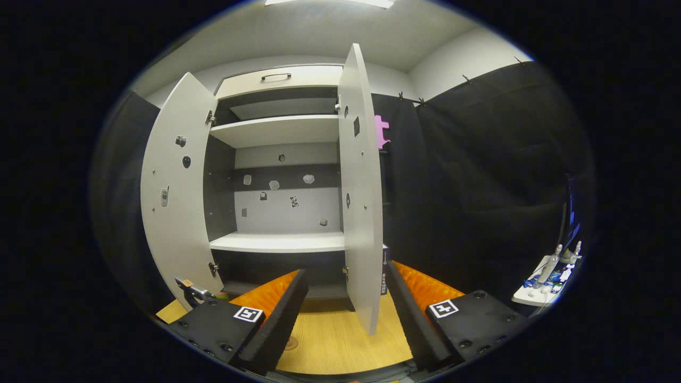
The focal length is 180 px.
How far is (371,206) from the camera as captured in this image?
0.260 meters

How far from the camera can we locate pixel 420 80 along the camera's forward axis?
122.4 cm

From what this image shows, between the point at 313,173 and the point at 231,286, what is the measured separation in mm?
686

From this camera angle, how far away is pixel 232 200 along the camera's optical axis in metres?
0.711

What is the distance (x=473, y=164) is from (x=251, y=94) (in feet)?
3.872

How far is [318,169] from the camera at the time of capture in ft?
2.643

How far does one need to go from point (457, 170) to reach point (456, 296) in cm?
107.6

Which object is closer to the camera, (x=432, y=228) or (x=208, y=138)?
(x=208, y=138)

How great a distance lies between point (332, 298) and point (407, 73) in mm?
2250

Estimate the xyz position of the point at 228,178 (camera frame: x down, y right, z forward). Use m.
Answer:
(-0.089, -0.518, 0.661)

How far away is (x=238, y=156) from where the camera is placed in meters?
0.726

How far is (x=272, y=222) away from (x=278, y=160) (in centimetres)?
33.6

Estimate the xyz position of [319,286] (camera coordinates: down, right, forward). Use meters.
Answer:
(0.415, -0.087, 0.595)

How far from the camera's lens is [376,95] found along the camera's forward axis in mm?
1034

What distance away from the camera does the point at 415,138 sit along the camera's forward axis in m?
1.047

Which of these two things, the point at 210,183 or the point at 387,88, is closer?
the point at 210,183

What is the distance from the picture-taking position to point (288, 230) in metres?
0.784

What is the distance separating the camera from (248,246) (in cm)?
50.1

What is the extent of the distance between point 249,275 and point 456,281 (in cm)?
120.3

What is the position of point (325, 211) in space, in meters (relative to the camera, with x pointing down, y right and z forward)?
(0.089, -0.075, 0.805)

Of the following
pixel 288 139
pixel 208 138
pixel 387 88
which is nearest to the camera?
pixel 208 138

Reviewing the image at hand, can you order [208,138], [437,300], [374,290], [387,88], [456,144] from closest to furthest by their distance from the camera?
[437,300] < [374,290] < [208,138] < [456,144] < [387,88]
